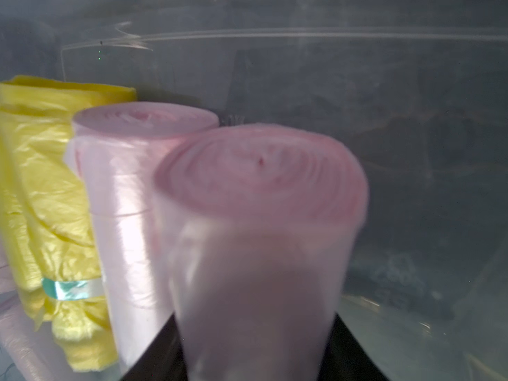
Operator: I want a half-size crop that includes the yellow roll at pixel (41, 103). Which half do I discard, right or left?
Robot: right
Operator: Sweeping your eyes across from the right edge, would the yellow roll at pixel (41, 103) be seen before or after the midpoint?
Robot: after
